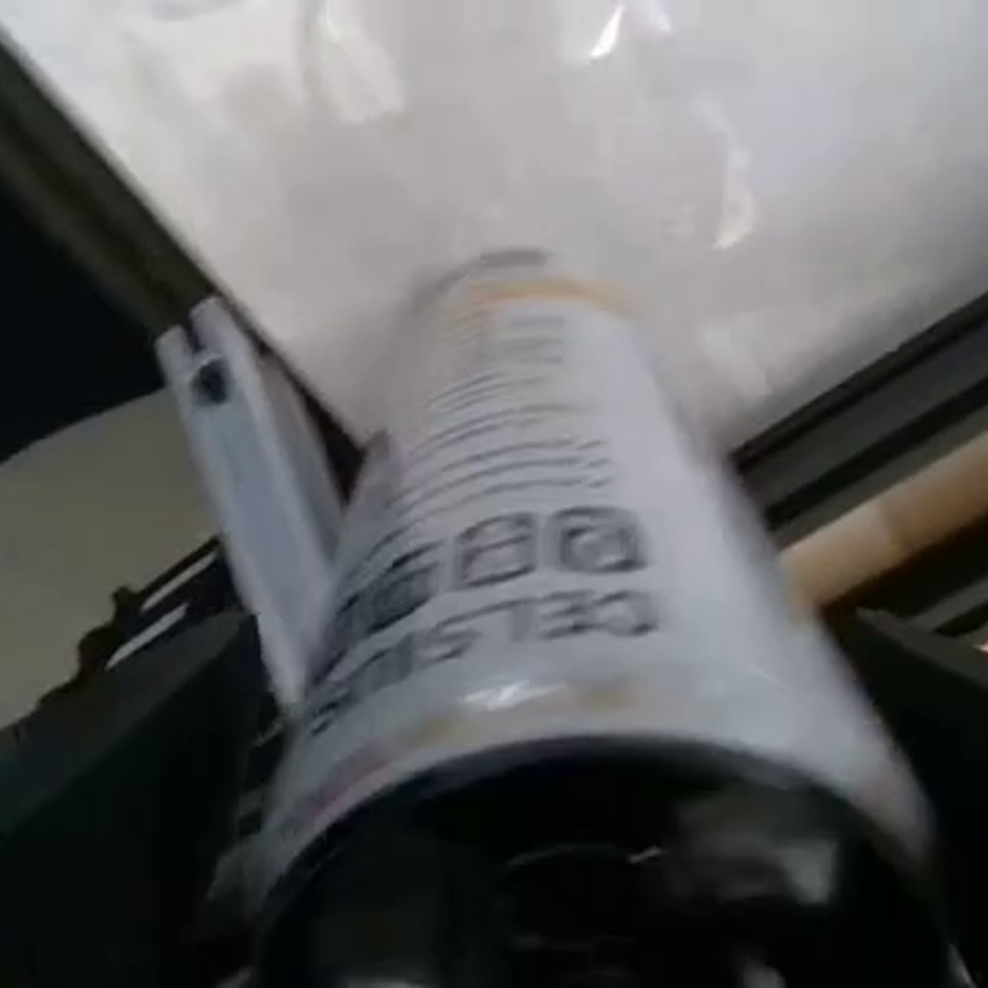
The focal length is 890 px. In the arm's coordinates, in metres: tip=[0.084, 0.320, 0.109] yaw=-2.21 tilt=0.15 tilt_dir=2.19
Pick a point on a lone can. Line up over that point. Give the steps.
Lone can: pixel (525, 632)
Where the gripper would land: (542, 344)
Error right in the image ≈ -0.004 m
Error up in the image ≈ 0.024 m (measured parallel to the ground, though from here the point appears below the landing spot)
Image right, in the arm's axes = (cos(yaw), sin(yaw)) = (cos(-2.21), sin(-2.21)) = (-0.597, -0.803)
Image up, in the arm's axes = (-sin(yaw), cos(yaw)) = (0.803, -0.597)
Move = error right · image right + error up · image up = -0.004 · (-0.597, -0.803) + 0.024 · (0.803, -0.597) = (0.022, -0.011) m
Goal = tip + move = (0.084, 0.320) + (0.022, -0.011) = (0.106, 0.309) m
Distance to move = √(0.022² + (-0.011)²) = 0.025 m
Lined up before moving (within 0.02 m)? 0.025 ≥ 0.02, so no
